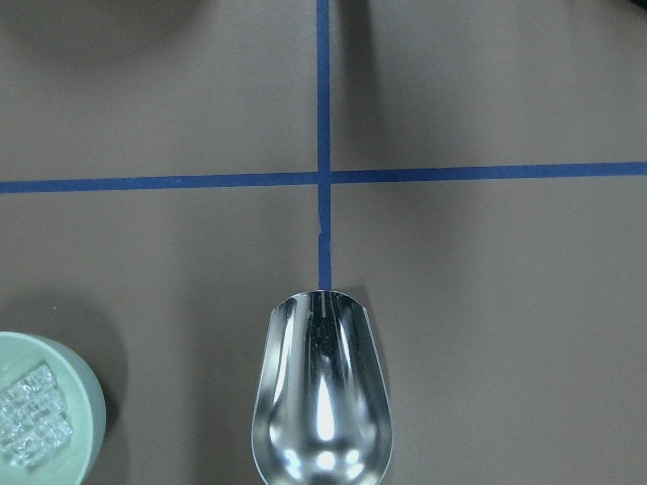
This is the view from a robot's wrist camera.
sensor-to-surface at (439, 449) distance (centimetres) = 35
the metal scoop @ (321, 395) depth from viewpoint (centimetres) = 33
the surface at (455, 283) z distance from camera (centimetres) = 36
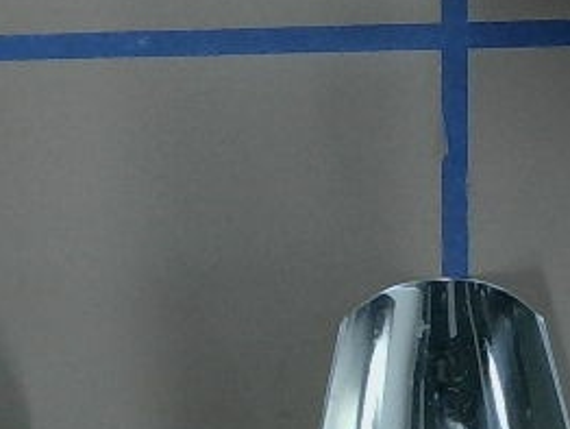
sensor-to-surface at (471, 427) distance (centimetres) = 34
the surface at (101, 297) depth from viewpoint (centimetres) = 40
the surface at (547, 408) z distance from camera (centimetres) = 34
